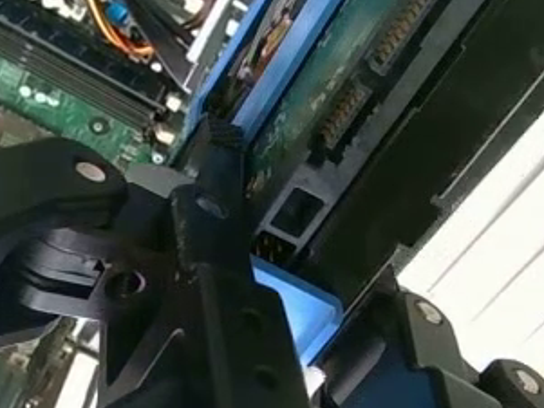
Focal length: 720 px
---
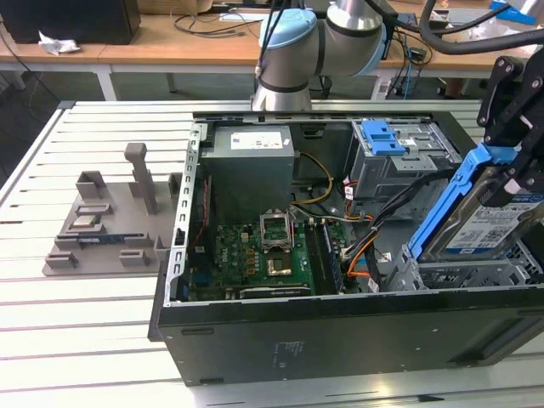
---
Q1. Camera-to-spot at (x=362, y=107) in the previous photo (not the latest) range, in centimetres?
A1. 12.3 centimeters

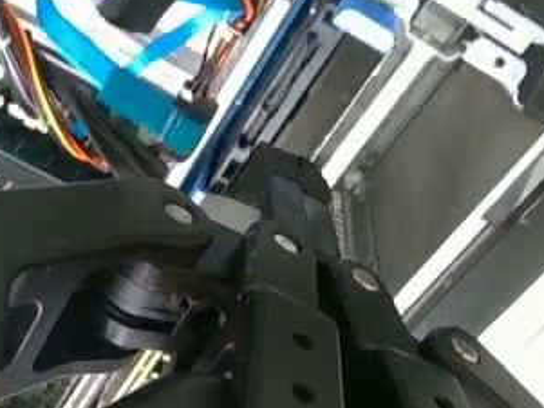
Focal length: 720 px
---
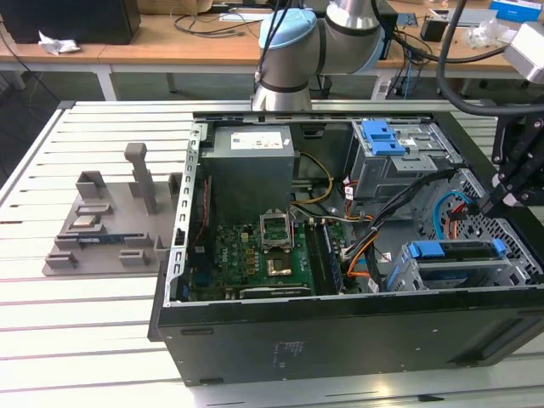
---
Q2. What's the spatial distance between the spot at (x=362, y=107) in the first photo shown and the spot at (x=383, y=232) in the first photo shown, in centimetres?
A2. 2.3 centimeters

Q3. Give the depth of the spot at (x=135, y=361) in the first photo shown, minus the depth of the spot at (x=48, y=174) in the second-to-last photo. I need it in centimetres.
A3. -24.4 centimeters

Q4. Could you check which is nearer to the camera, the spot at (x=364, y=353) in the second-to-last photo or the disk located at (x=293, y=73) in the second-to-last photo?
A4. The spot at (x=364, y=353) in the second-to-last photo

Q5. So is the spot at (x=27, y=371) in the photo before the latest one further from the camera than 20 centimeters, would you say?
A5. No

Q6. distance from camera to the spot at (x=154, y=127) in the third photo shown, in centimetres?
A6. 16.3 centimeters

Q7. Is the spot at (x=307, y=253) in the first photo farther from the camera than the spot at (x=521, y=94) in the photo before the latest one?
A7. No

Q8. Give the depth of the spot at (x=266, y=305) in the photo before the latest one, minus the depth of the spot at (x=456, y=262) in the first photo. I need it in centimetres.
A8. -37.0 centimeters

